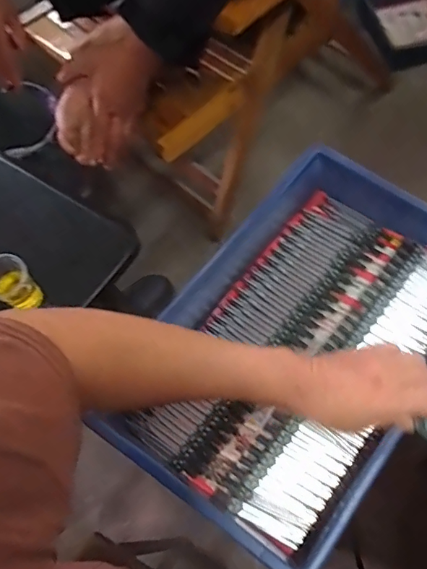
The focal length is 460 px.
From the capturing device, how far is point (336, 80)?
1423 millimetres

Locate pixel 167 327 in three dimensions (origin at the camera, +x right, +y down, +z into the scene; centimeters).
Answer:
(-3.1, 3.7, 36.3)

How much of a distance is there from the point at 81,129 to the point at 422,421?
2.398 ft

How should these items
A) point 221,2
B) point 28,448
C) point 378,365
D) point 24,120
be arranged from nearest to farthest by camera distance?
point 28,448, point 378,365, point 221,2, point 24,120

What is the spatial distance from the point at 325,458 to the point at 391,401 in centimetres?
18.6

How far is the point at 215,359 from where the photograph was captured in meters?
0.34

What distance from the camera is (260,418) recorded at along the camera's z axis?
518mm

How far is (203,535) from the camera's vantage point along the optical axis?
2.921 feet

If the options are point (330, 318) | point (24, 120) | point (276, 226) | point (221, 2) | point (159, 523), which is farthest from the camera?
point (24, 120)

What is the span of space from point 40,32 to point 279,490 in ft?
3.49

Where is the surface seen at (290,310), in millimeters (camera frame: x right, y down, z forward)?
(96, 36, 554)

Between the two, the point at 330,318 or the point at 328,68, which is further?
the point at 328,68

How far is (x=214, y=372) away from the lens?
1.103 feet

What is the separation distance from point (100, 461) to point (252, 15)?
0.87 metres

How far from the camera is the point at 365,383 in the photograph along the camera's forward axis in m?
0.32

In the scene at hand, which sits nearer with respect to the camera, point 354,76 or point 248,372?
point 248,372

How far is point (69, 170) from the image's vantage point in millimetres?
1184

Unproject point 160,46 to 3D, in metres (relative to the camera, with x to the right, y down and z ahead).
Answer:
(-0.059, -0.322, 0.759)

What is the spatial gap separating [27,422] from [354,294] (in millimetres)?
413

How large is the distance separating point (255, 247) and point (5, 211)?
31.5 centimetres

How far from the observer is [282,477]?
0.47 metres

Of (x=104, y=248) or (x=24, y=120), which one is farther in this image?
(x=24, y=120)

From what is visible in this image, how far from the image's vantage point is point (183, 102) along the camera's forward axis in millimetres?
979
